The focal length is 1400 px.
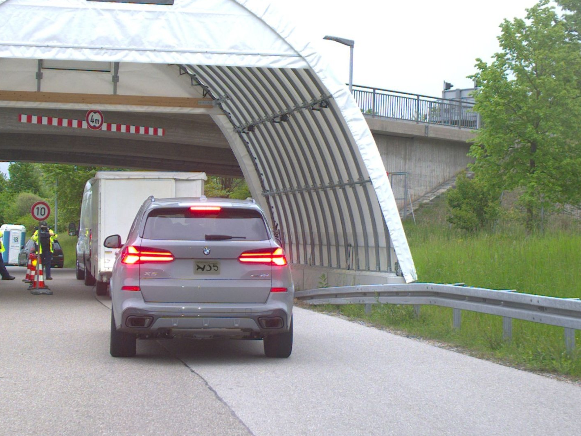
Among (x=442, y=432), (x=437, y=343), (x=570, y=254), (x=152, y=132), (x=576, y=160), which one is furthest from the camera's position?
(x=152, y=132)

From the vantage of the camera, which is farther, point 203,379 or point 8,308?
point 8,308

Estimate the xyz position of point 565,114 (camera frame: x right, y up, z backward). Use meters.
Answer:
(6.93, 2.59, -35.60)

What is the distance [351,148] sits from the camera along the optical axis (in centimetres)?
2851

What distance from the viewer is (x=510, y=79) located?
117ft

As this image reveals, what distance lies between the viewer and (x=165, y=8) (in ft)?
83.1

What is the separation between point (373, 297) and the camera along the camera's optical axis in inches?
909

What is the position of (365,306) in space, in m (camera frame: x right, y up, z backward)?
(1.25, -1.46, -23.37)

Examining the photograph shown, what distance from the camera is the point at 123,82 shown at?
115ft

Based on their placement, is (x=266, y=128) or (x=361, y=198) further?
(x=266, y=128)

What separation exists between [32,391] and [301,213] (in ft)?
74.5

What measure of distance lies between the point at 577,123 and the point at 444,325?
16.6 metres

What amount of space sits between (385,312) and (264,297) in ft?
29.1

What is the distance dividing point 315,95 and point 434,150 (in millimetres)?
29043

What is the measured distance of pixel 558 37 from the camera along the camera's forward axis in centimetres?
3612

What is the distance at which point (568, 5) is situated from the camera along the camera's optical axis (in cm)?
3721

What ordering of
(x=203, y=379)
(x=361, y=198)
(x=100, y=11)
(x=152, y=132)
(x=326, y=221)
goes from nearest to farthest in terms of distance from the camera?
1. (x=203, y=379)
2. (x=100, y=11)
3. (x=361, y=198)
4. (x=326, y=221)
5. (x=152, y=132)

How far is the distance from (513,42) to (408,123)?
18729 millimetres

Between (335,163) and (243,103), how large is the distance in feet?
18.2

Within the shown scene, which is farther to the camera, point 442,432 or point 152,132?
point 152,132

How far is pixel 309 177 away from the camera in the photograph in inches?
1278

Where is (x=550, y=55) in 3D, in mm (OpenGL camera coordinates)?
(6583, 4085, -35770)

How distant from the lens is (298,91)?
29.9m
